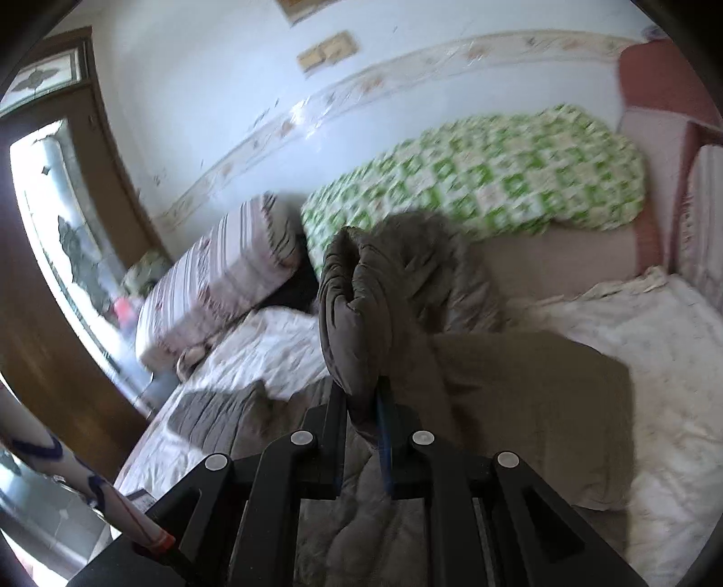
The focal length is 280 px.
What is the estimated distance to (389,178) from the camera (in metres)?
0.489

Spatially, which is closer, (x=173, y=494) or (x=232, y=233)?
(x=173, y=494)

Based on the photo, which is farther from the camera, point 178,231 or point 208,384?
point 178,231

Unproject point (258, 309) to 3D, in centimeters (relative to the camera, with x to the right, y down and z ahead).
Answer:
(-29.3, -0.7, 78.9)

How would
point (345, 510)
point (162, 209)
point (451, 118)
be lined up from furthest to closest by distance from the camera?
1. point (162, 209)
2. point (451, 118)
3. point (345, 510)

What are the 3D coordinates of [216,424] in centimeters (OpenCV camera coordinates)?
(-29.1, 23.3, 48.6)

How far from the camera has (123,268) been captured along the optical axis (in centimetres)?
88.0

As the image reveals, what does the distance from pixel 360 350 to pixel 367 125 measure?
0.773 metres

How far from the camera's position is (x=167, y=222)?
107.3cm

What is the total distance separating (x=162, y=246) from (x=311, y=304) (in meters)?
0.884

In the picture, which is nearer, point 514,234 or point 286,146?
point 514,234

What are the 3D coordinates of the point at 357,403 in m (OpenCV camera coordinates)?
(0.000, 0.036, 0.104)

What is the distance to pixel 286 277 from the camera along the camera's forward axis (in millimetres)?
735

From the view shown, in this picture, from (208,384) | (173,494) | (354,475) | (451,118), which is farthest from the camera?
(208,384)

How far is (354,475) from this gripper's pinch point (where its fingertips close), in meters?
0.258

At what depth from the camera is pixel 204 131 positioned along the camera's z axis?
2.556 ft

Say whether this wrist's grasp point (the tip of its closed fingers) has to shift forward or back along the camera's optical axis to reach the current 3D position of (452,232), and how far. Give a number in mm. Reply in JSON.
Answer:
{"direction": "forward", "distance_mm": 252}

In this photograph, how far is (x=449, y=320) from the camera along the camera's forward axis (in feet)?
1.380

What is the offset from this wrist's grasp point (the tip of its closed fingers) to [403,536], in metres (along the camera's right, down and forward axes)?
(0.049, 0.208, 0.096)

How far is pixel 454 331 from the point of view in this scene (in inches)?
16.31

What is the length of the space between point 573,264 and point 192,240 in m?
1.405

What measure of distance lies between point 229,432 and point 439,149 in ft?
2.091

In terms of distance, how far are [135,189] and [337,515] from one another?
1457 millimetres

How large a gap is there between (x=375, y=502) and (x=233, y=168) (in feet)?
3.474

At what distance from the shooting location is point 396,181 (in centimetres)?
47.7

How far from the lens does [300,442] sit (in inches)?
2.84

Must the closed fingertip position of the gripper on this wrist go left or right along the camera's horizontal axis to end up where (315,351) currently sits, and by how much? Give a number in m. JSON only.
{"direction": "left", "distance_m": 0.099}
